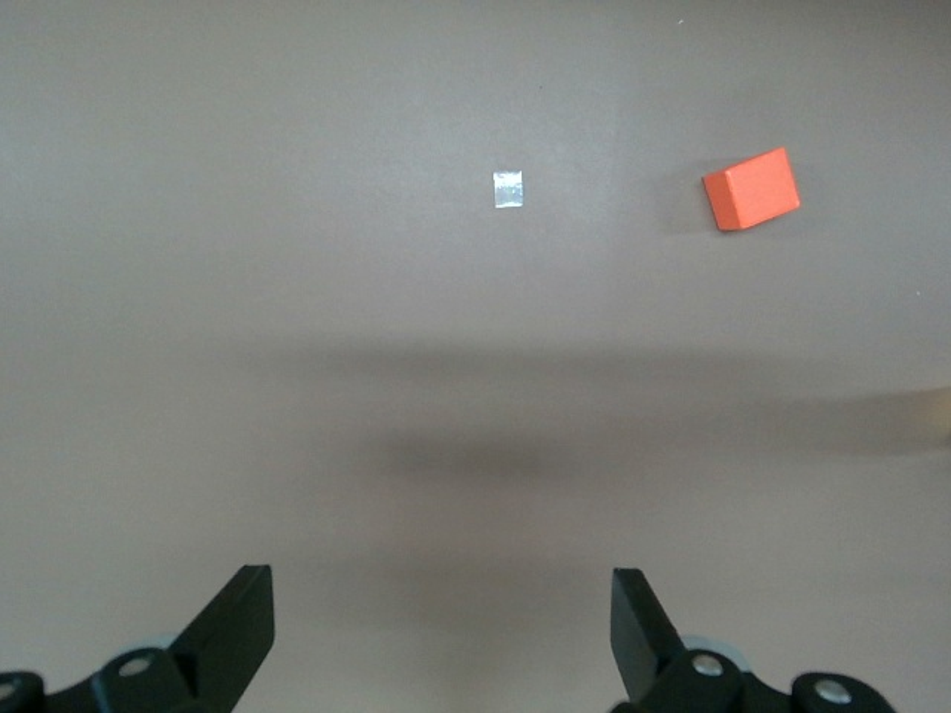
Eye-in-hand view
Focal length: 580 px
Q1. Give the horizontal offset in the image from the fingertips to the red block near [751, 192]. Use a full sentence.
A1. Compared with the fingertips, the red block near [751, 192] sits off to the side by 224 mm to the right.

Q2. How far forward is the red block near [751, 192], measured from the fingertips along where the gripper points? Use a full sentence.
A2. To be level with the red block near [751, 192], the gripper must still advance 304 mm.

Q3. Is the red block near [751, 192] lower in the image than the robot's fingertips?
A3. No.

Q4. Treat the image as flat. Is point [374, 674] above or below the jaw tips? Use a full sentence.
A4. Point [374, 674] appears below the jaw tips in the image.

